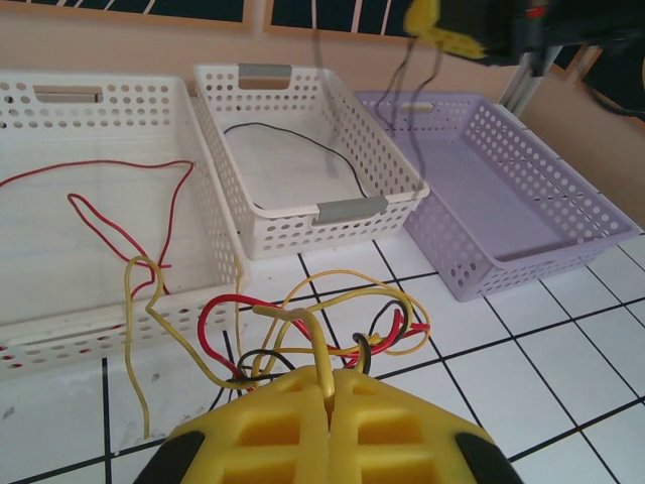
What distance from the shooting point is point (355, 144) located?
1.846ft

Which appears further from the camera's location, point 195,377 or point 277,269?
point 277,269

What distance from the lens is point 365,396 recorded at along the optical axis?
7.6 centimetres

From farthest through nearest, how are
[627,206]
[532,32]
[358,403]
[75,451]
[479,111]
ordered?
1. [627,206]
2. [479,111]
3. [75,451]
4. [532,32]
5. [358,403]

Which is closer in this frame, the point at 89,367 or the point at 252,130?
the point at 89,367

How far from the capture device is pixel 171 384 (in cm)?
32.4

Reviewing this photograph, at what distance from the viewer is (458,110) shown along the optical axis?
0.67 m

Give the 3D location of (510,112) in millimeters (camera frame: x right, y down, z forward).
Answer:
(411, -285, 857)

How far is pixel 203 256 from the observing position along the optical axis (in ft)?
1.35

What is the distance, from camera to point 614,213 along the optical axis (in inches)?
20.00

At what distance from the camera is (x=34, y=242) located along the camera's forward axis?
0.38m

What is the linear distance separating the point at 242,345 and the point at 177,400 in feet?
0.23

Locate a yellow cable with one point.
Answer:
(320,348)

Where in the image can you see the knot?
[388,327]

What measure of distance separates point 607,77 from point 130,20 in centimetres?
81.0

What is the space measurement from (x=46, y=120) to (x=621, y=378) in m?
0.71

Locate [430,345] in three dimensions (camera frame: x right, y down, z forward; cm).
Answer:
(11.2, 10.3, 40.6)

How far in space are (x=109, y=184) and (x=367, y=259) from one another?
0.31 metres

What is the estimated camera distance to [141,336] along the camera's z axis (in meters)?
0.32
